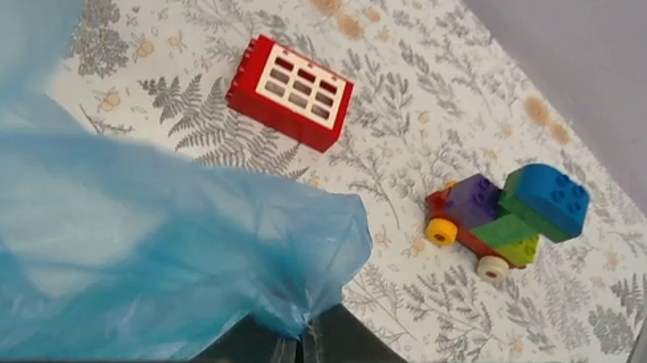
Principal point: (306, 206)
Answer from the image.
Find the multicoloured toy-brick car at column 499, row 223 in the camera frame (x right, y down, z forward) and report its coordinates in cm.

16.6, 1.5, 44.9

